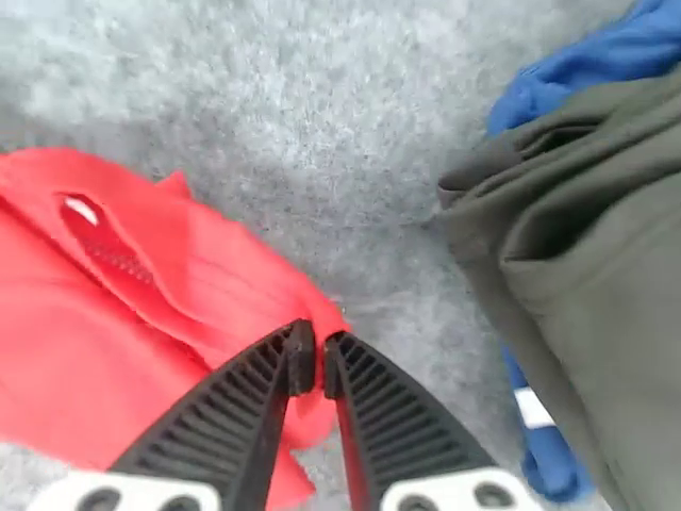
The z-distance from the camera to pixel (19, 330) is 14.8 centimetres.
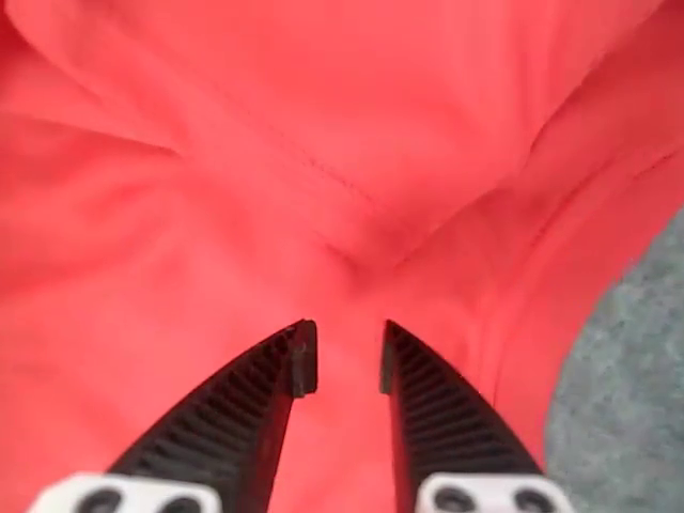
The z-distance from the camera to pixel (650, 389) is 15.8 centimetres.
